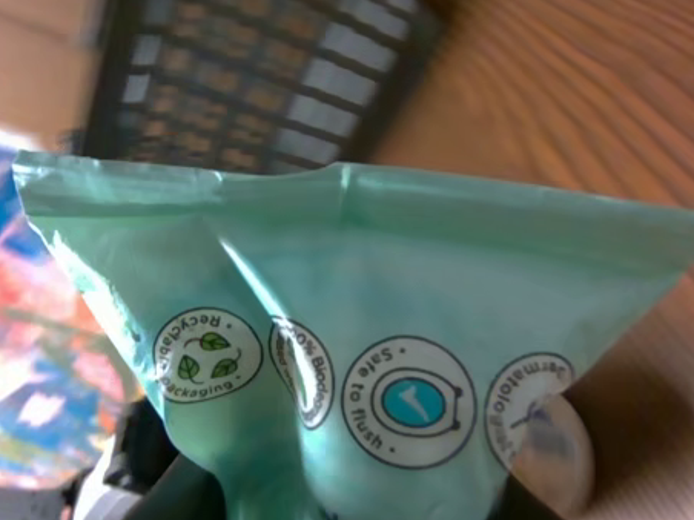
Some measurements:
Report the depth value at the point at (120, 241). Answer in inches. Roughly 2.6 inches.
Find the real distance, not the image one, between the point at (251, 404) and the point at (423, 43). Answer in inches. Roughly 17.8 inches.
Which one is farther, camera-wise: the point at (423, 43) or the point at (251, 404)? The point at (423, 43).
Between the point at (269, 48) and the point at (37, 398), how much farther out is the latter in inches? Roughly 34.3 inches.
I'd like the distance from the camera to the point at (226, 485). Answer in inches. Roughly 2.8 inches.
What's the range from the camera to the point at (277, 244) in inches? Roughly 2.5 inches.
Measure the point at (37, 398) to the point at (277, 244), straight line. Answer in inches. Roughly 60.0 inches.
